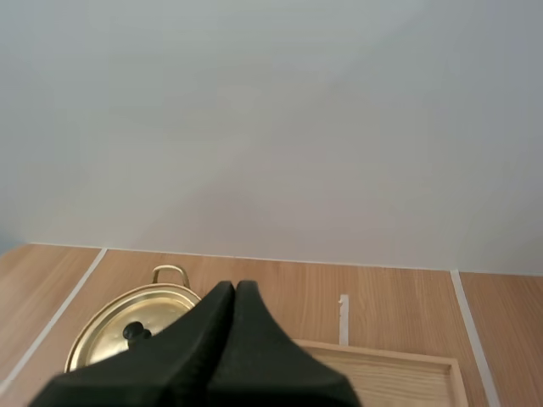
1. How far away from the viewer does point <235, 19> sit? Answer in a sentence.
Relative to the camera, point <235, 19> sits at a depth of 32.7 cm.
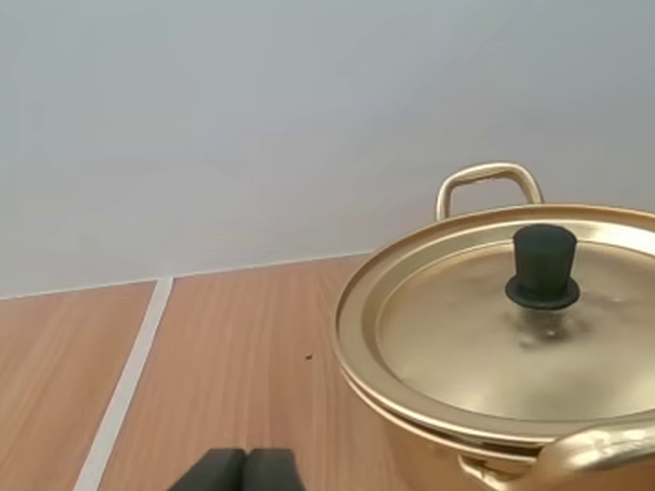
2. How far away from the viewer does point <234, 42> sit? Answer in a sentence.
Relative to the camera, point <234, 42> sits at a depth of 43.5 cm.
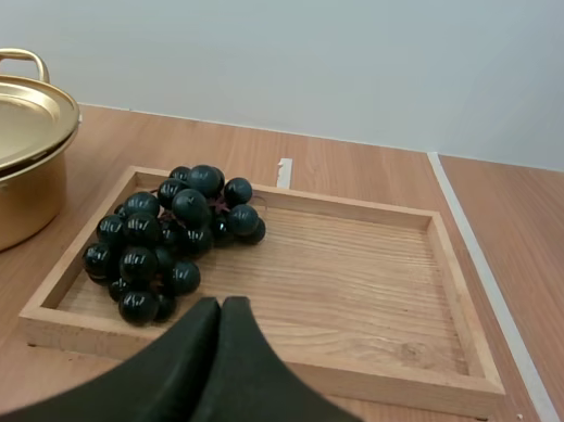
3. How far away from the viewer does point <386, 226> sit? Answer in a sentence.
Relative to the camera, point <386, 226> sits at a depth of 35.0 cm.
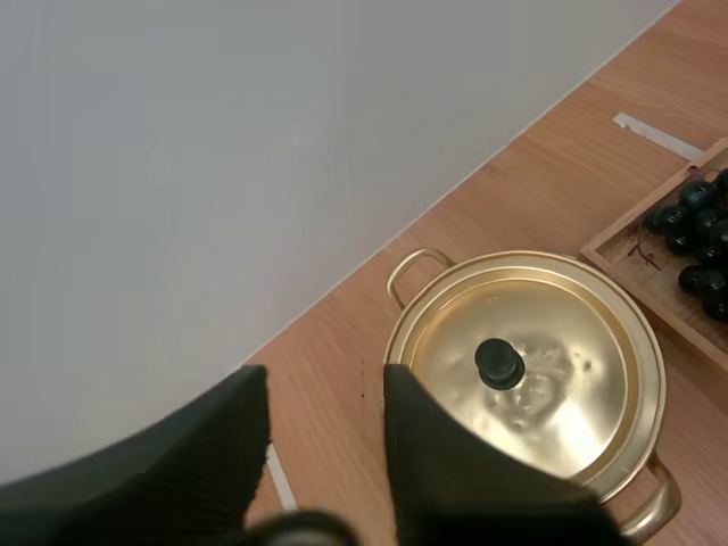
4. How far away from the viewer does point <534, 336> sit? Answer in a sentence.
Relative to the camera, point <534, 336> sits at a depth of 28.0 cm.
